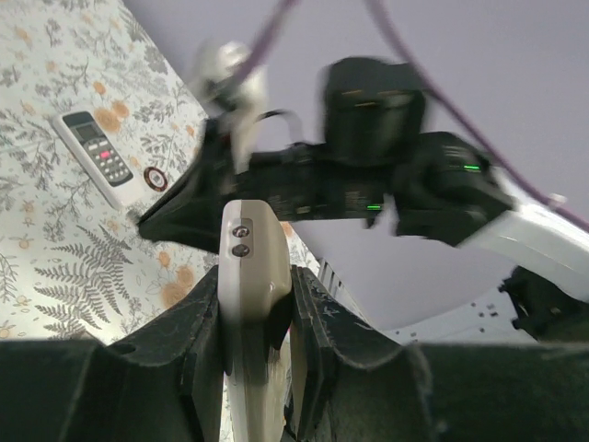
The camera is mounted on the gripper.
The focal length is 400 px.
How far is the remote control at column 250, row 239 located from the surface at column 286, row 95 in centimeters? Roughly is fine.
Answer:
about 67cm
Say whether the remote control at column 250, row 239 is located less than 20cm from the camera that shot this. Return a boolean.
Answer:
true
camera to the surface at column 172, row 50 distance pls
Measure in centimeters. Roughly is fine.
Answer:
about 73cm
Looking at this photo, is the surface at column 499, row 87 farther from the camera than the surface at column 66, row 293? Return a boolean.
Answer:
true
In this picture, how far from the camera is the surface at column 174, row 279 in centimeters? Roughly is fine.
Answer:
about 51cm
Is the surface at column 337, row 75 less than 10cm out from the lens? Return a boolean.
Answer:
false
